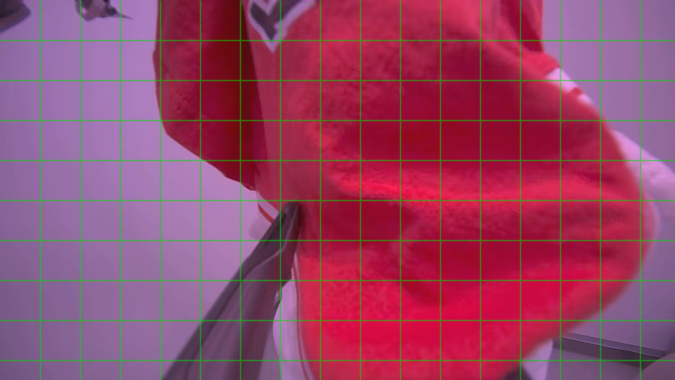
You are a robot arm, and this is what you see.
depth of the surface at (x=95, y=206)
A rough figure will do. 437mm
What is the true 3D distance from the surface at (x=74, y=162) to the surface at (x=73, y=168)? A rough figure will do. 11mm
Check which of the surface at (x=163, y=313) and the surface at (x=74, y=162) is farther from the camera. the surface at (x=163, y=313)
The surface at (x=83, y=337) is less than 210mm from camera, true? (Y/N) N
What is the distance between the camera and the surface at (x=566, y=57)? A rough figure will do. 408mm
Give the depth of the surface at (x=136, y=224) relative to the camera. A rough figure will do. 468mm
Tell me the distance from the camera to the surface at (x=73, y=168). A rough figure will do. 423mm
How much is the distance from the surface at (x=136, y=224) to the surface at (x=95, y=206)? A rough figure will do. 70mm
